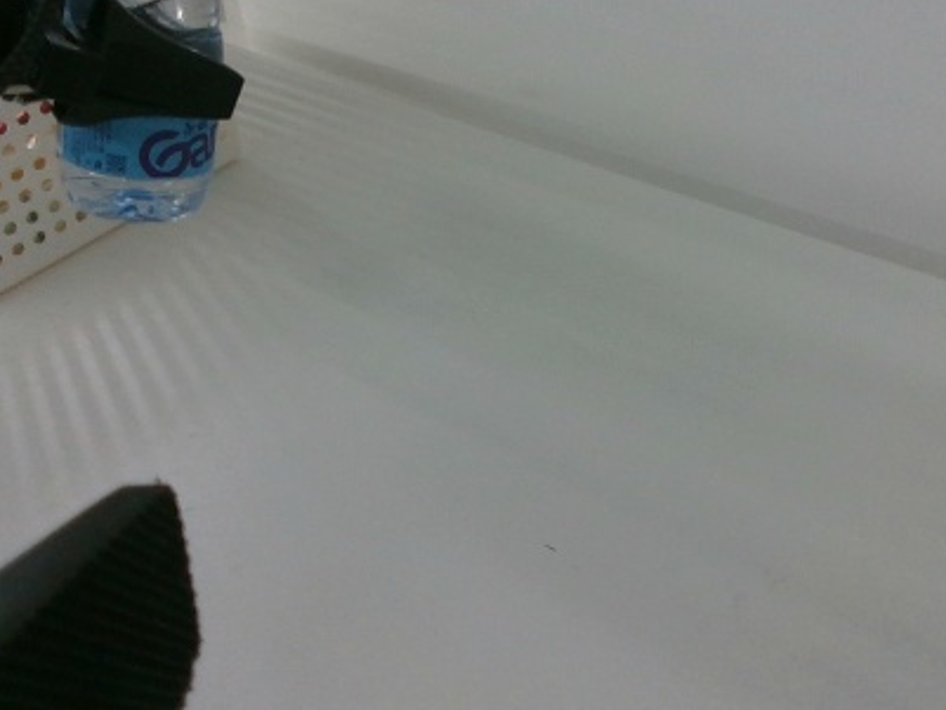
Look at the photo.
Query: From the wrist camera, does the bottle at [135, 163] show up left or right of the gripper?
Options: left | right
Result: left
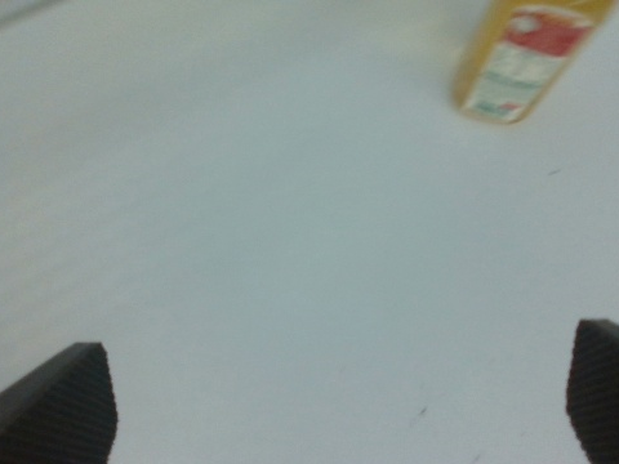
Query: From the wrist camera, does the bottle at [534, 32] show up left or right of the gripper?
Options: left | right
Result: right
